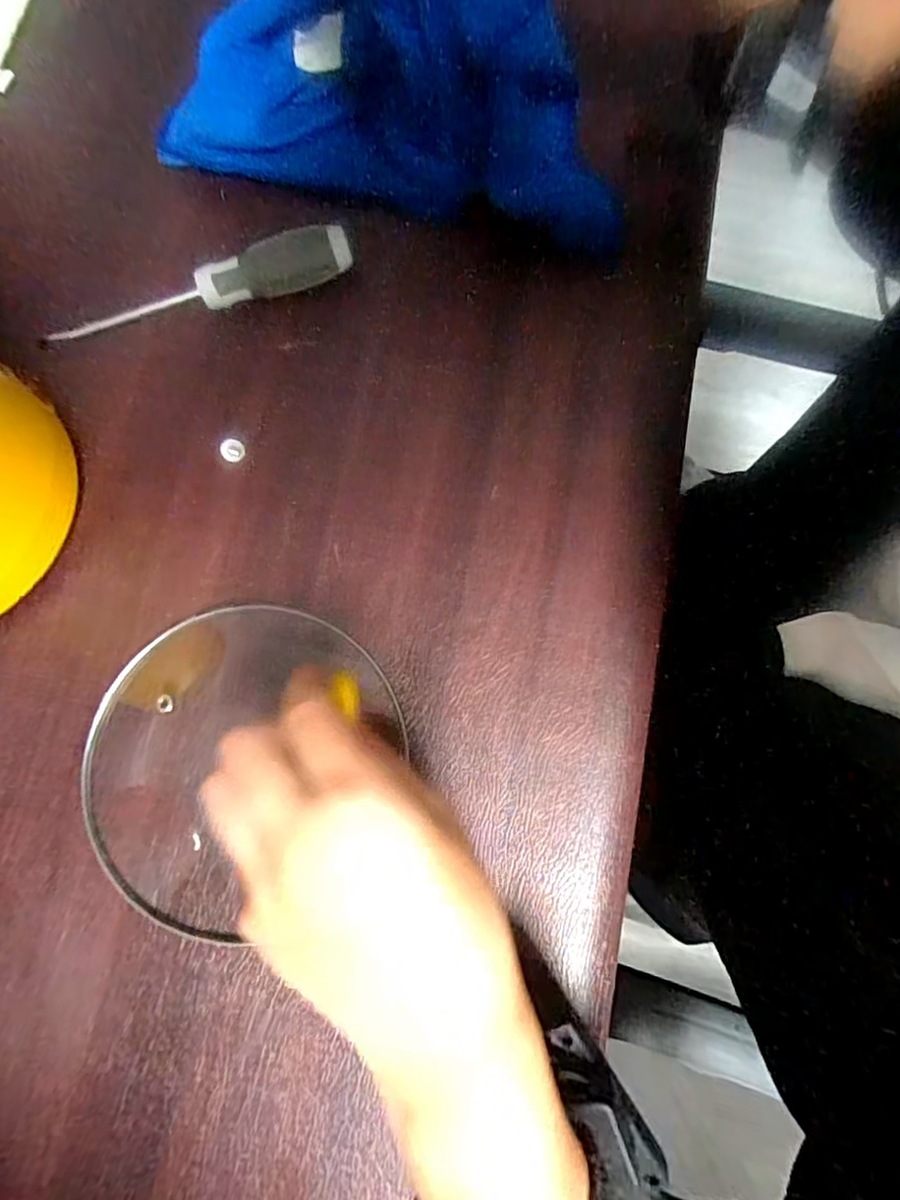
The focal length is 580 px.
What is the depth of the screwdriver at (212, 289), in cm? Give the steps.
Edges: (43, 338), (354, 260)
True size across the line of sight: about 18.0 cm
Apparent size = sqrt((354 - 43)^2 + (338 - 260)^2) = 321 px
Depth = focal length * true size / apparent size = 580 * 18.0 / 321 = 32.5 cm
